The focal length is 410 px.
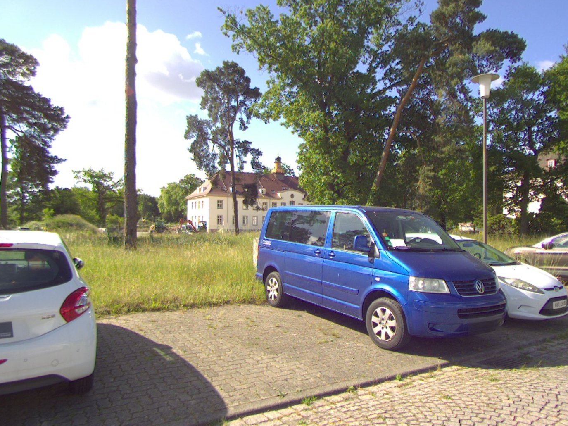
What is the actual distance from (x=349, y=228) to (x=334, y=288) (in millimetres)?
1154

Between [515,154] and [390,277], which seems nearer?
[390,277]

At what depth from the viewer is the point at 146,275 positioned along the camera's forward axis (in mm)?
8359

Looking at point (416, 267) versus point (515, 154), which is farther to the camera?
point (515, 154)

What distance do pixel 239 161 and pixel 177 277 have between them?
44.4 meters

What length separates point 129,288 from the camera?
7.79 meters

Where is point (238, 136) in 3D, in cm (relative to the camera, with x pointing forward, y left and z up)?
(5259, 593, 945)

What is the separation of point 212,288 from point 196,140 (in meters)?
44.6

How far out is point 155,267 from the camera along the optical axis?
9.73m

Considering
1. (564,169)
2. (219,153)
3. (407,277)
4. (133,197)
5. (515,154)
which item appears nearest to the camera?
(407,277)

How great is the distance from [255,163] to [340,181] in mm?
15414

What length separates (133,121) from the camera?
16104mm

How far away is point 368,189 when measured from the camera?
3601 cm

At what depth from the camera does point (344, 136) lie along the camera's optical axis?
38356 millimetres

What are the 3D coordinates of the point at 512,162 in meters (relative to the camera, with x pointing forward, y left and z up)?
(39.75, -22.04, 4.71)

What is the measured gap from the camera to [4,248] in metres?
3.52

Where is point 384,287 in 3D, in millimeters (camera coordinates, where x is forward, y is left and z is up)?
(5432, -1339, -962)

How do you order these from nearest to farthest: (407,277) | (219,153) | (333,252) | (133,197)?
(407,277) < (333,252) < (133,197) < (219,153)

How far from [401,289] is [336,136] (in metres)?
33.5

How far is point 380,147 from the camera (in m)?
36.8

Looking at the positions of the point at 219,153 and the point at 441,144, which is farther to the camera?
the point at 219,153

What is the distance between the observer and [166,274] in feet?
29.6

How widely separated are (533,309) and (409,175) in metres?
30.5
